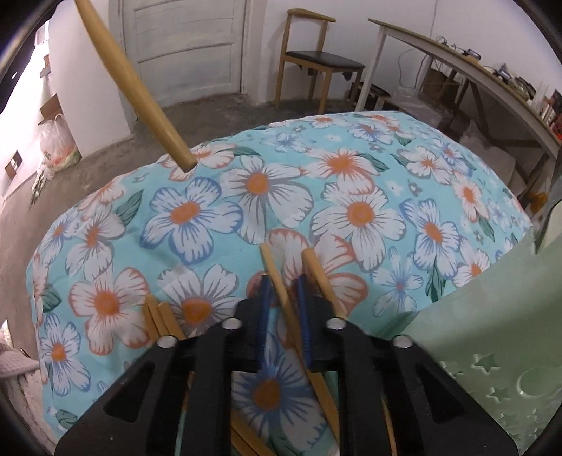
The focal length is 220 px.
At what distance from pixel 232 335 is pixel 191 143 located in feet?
3.56

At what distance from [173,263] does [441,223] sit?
20.3 centimetres

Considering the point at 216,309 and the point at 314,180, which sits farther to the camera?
the point at 314,180

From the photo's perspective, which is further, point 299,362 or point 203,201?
point 203,201

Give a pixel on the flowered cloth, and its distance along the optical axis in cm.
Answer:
(217,196), 14.0 cm

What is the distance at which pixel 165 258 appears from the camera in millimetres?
114

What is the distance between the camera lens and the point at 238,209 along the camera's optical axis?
135 millimetres

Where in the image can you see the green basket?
(491,351)

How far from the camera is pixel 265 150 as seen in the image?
6.98 inches

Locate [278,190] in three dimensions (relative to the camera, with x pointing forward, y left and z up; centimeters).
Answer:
(14.0, 0.5, 2.6)

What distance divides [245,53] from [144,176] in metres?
1.45

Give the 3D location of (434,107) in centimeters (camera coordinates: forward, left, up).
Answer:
(75.4, -73.2, 61.5)

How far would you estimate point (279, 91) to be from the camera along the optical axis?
3.627 feet

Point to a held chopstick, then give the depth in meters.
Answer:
[284,297], 0.107 meters

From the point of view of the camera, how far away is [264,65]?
3.366 feet

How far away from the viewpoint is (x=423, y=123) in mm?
290

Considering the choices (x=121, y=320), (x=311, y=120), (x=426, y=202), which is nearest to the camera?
(x=121, y=320)

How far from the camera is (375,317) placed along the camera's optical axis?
4.41 inches

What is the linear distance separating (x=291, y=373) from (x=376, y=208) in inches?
4.58

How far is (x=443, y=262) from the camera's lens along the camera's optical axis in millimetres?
135
